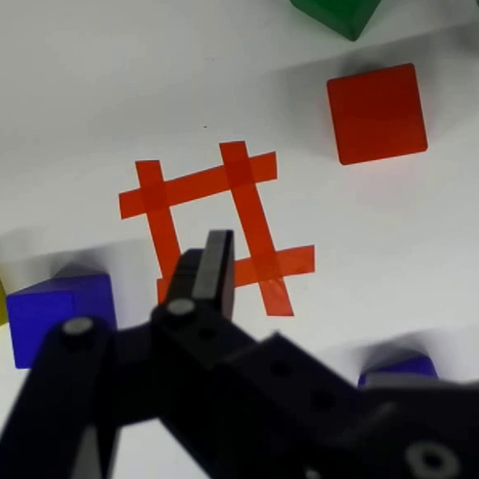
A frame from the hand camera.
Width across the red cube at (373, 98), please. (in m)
about 0.049 meters
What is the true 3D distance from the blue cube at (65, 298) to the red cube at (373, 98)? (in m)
about 0.230 meters
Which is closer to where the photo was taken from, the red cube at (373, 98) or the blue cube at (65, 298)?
the red cube
